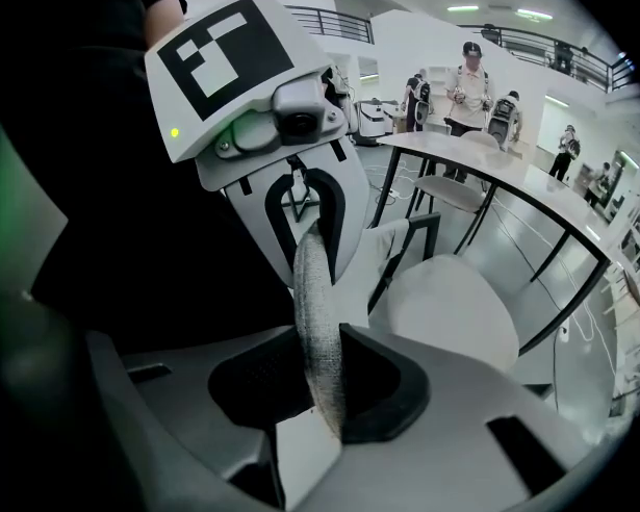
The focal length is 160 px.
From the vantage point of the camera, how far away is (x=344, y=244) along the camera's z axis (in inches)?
4.74

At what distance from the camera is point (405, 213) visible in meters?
1.45

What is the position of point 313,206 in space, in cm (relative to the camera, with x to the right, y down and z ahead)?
(-7.5, -57.8, 178.3)

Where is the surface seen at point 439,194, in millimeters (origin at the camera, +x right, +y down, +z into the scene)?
(728, -372, 774)

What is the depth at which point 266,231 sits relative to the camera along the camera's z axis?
107 millimetres

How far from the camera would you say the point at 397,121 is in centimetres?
299.6

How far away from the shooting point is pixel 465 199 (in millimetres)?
707

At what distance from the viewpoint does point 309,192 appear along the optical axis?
1959mm

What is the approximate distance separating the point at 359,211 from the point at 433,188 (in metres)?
1.06

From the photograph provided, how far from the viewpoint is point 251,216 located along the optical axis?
0.10 m

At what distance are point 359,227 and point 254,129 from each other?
100mm

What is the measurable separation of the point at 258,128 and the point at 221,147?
2.7 centimetres

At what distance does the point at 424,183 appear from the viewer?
86.5cm

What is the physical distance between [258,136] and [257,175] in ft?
0.08

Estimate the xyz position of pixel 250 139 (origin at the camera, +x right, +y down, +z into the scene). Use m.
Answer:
(-0.043, -0.071, 0.079)

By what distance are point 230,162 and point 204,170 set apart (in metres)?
0.02

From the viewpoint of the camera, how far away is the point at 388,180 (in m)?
0.83
